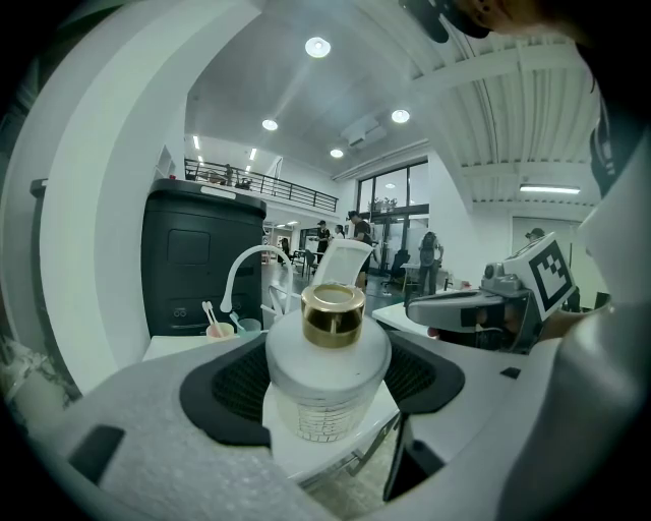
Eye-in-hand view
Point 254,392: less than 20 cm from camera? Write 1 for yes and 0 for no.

1

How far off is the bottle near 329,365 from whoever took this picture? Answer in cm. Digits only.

7.6

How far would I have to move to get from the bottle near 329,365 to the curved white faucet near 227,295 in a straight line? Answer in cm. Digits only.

36.0

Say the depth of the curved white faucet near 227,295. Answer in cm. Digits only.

33.7

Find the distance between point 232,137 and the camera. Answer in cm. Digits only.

392.9

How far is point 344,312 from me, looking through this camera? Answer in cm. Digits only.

7.4

